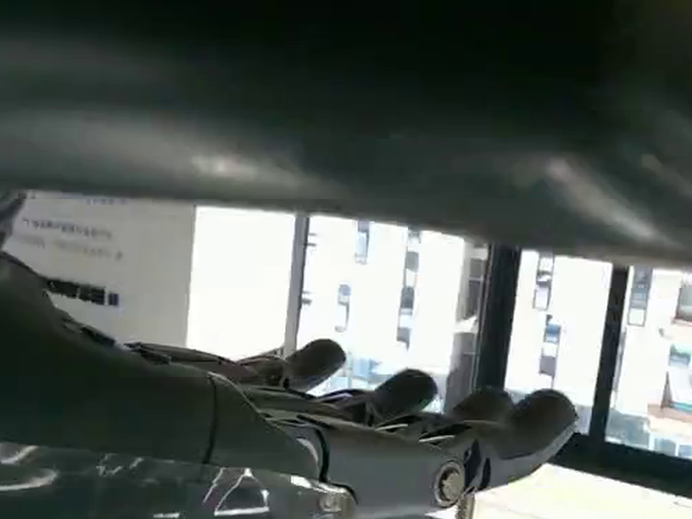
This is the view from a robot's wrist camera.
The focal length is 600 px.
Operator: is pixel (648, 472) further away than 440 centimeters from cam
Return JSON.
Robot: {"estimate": false}
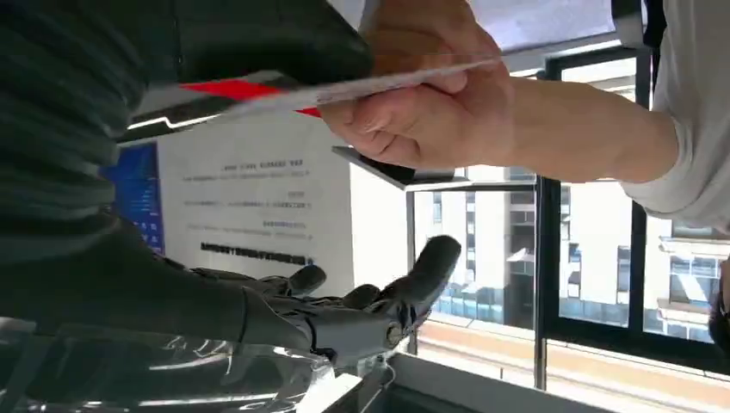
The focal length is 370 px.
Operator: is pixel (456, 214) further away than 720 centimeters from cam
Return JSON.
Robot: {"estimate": false}
